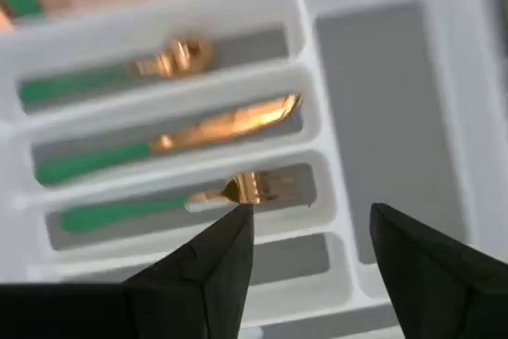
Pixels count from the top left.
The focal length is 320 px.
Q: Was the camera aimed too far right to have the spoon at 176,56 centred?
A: Yes
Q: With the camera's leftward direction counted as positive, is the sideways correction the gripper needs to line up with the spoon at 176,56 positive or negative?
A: Positive
